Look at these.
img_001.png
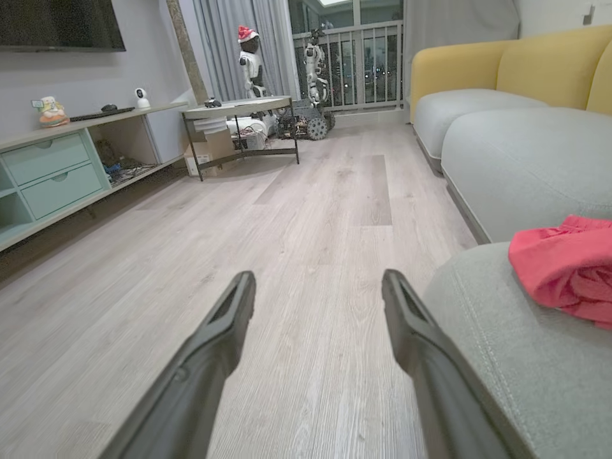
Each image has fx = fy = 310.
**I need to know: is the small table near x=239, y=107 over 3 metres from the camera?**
no

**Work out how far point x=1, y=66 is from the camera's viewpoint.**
1.64 metres

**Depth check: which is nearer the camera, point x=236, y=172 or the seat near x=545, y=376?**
the seat near x=545, y=376

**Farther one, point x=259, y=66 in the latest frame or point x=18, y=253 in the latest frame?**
point x=259, y=66 in the latest frame

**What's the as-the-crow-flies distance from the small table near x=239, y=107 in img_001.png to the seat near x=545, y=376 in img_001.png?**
2.18 metres

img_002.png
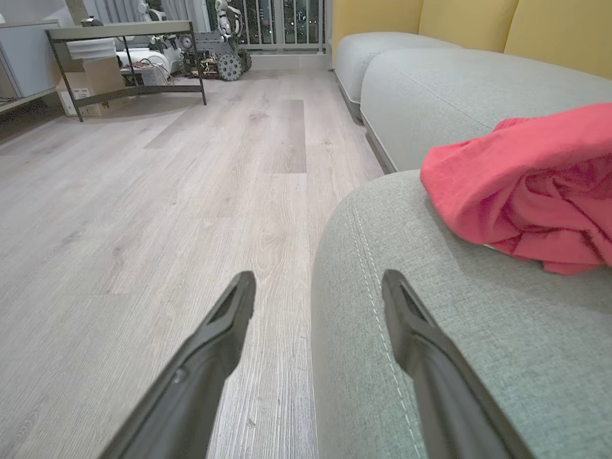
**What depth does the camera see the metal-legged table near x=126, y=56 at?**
2.29 metres

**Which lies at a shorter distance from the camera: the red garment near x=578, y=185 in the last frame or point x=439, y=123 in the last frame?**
the red garment near x=578, y=185 in the last frame

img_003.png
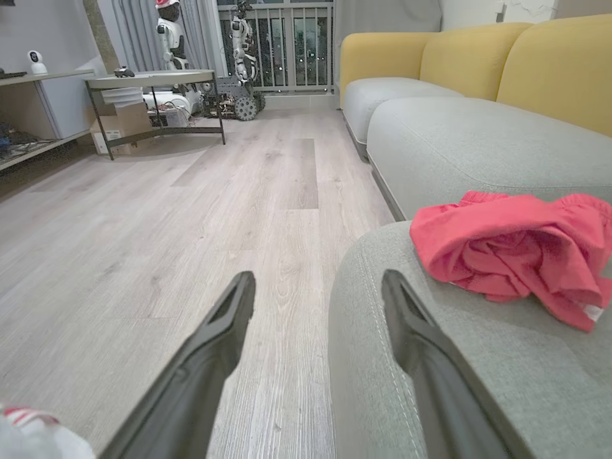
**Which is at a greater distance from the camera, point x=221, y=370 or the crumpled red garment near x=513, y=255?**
the crumpled red garment near x=513, y=255

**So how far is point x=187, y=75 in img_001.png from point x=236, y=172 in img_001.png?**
1.05 metres

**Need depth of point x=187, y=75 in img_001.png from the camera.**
2.77 metres

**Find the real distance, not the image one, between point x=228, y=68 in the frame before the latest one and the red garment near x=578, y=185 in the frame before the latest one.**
3.21 metres

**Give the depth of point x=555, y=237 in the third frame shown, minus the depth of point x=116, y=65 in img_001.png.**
-2.11 metres

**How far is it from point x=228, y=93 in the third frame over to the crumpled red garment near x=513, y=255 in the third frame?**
3.43 metres

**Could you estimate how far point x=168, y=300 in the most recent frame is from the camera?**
0.89 metres

